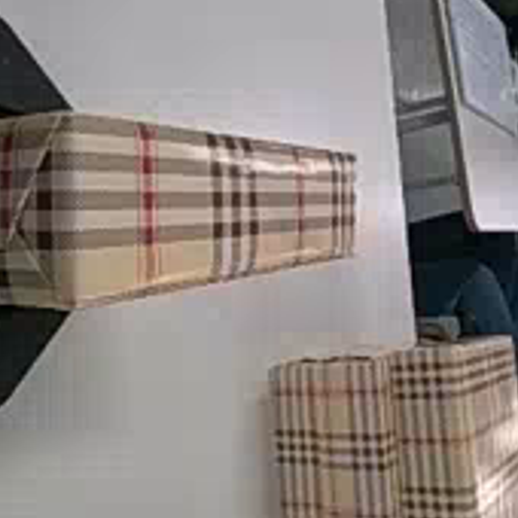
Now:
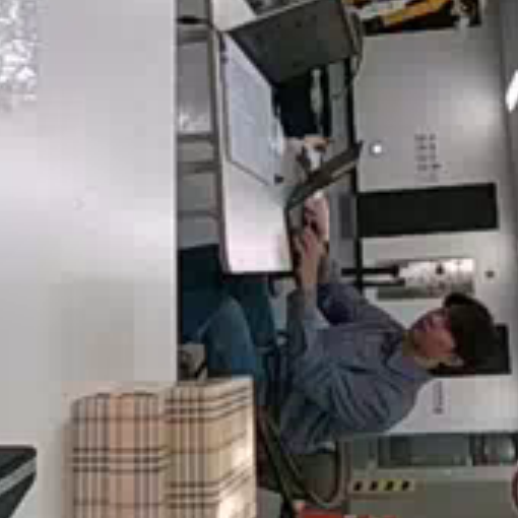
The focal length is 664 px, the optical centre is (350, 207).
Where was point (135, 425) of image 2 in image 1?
[348, 401]
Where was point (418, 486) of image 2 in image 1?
out of view
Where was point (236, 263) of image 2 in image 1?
[483, 221]
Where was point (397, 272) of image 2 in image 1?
out of view
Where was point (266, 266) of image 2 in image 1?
out of view
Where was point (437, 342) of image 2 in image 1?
out of view
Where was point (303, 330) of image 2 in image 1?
out of view
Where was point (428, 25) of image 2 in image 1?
out of view
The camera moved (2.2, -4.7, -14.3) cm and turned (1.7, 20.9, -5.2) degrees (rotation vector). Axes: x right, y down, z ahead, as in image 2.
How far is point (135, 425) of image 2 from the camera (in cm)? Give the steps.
Same point in image 1: (348, 401)
Lens distortion: small
With the camera's turn undone = (348, 401) rotated by (-1.7, -20.9, 5.2) degrees = (72, 426)
Disparity in x = 72 - 135 = -63 px
Pixels from centre = 72 - 350 = -278 px
Depth = (focal length · move right - pixels from centre · move ahead) / disparity = (664 · 2.2 - (-278) · (-14.3)) / (-63) = (1460.8 - 3975.4) / (-63) = -2514.6 / (-63) = 39.9 cm
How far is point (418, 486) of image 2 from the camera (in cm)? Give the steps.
Same point in image 1: out of view, so can't triangulate
Estimated depth ≈ 698.1 cm
